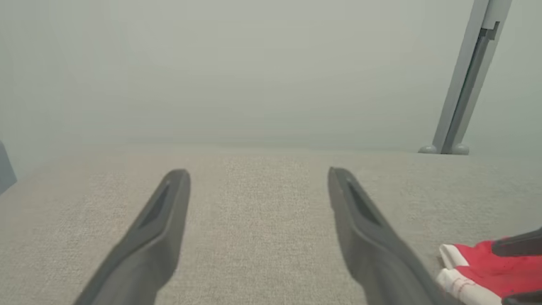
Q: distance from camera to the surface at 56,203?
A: approx. 35 centimeters
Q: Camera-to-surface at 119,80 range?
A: approx. 69 centimeters
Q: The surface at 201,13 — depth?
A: approx. 64 centimeters
